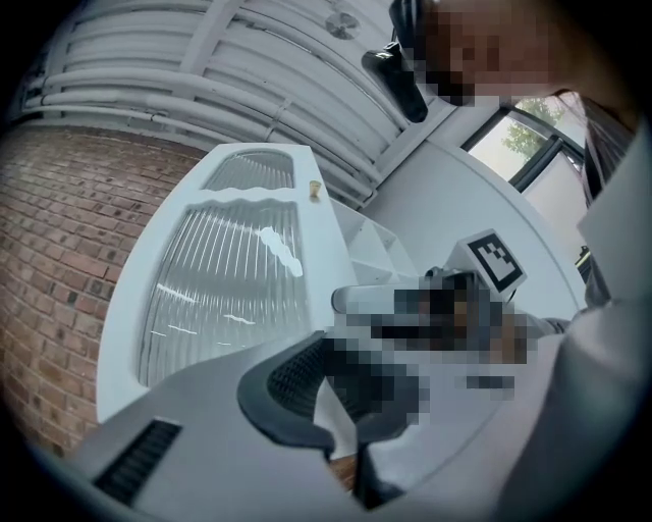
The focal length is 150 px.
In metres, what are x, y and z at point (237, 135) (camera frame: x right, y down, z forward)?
(-0.581, -0.823, 0.767)

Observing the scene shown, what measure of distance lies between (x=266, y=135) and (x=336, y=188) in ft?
2.274

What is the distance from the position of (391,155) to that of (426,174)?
423 millimetres

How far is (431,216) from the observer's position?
1054 mm

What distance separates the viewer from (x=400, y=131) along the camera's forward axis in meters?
1.226

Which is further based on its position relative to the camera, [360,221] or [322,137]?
[322,137]

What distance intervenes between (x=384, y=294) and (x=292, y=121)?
1134 millimetres

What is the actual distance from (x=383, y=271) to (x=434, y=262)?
71.5 centimetres

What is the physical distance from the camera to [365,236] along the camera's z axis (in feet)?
2.419

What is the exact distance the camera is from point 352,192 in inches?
53.06

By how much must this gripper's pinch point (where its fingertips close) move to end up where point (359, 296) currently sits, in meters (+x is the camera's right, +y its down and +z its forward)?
(0.020, -0.023, 0.015)

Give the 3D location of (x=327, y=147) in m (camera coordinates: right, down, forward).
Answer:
(0.012, -0.799, 0.952)

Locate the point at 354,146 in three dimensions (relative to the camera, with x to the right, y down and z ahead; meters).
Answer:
(0.282, -1.138, 1.327)

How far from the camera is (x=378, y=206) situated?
1.526 metres

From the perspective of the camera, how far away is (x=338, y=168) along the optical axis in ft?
3.647

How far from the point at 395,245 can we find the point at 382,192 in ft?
2.933

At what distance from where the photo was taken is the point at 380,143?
1.322m

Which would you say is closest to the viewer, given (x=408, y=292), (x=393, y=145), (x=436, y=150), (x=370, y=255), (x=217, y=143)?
(x=408, y=292)

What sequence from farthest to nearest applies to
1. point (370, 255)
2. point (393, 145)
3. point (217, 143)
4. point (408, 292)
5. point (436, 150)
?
1. point (393, 145)
2. point (436, 150)
3. point (217, 143)
4. point (370, 255)
5. point (408, 292)

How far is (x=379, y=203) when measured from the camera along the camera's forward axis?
59.88 inches

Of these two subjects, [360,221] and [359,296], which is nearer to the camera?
[359,296]

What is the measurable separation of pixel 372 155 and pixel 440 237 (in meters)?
1.105

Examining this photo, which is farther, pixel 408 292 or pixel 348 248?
pixel 348 248

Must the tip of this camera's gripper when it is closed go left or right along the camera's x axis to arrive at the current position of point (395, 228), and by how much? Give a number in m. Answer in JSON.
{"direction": "right", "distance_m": 0.626}

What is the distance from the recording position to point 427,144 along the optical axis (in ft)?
3.672

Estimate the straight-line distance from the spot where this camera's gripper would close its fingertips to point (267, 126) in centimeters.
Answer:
121.4
